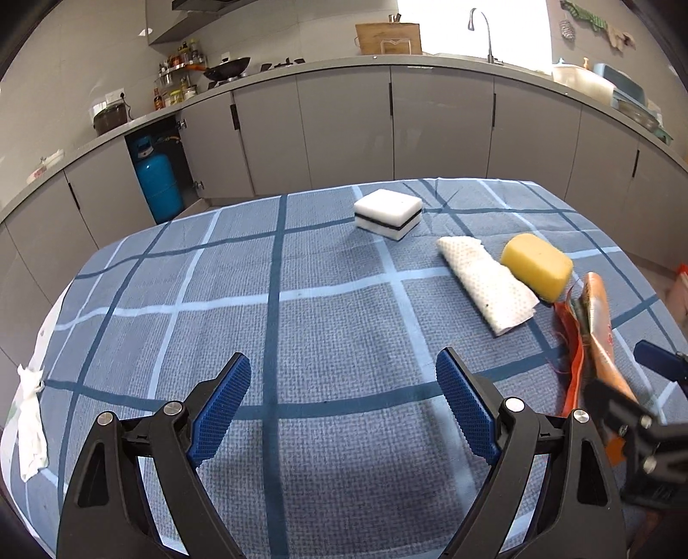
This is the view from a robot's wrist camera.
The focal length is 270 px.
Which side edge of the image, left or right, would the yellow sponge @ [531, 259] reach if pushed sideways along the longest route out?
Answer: Left
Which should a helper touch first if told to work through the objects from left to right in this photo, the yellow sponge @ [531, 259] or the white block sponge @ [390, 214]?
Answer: The white block sponge
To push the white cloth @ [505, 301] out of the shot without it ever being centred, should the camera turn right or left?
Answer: Left
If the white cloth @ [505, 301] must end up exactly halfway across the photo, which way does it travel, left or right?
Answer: Left
